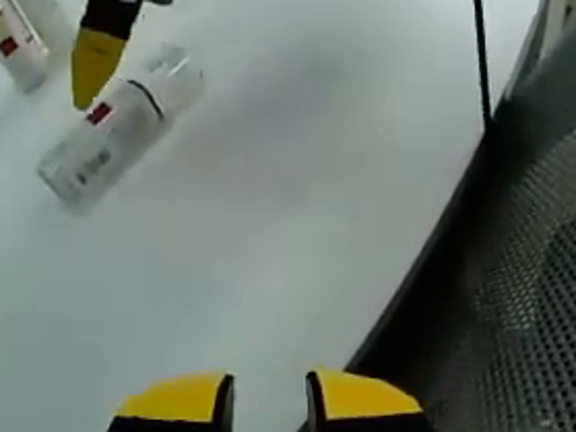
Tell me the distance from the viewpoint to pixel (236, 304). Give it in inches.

About 7.4 in

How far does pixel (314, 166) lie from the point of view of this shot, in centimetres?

About 22.0 cm

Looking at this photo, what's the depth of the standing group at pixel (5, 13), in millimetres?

About 285 mm

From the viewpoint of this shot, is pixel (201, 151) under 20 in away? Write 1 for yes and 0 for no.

1

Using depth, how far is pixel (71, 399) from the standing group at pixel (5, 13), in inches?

About 12.3 in

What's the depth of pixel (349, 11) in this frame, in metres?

About 0.290 m

